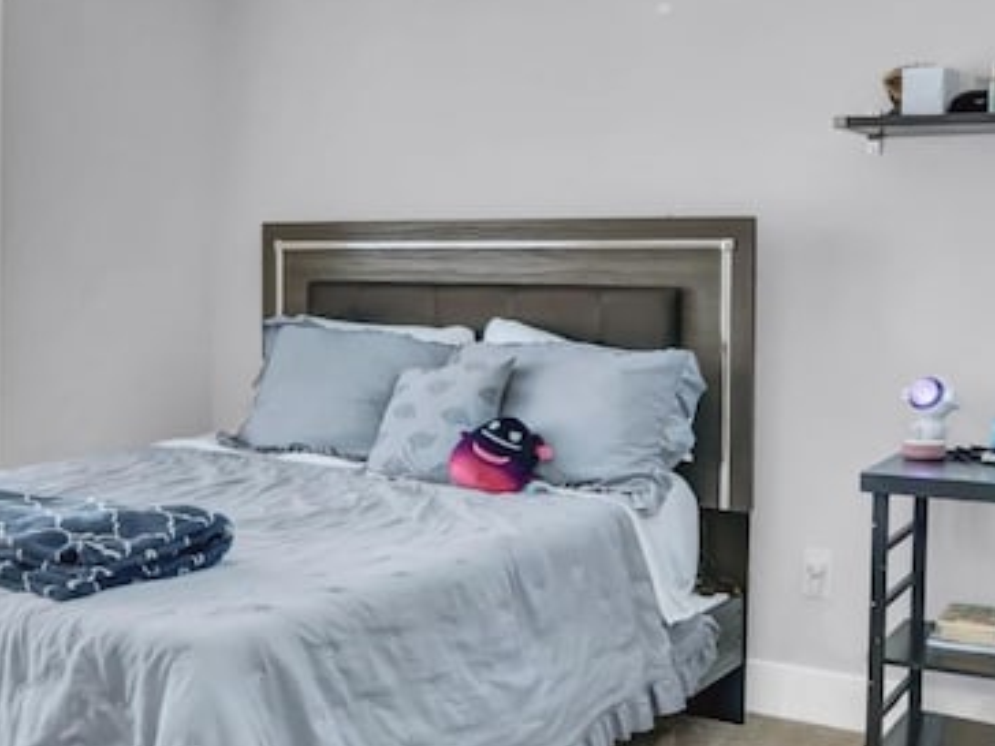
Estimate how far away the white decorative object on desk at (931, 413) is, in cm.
334.2
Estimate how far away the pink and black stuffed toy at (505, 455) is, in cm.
339.6
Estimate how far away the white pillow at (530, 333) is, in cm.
400.0
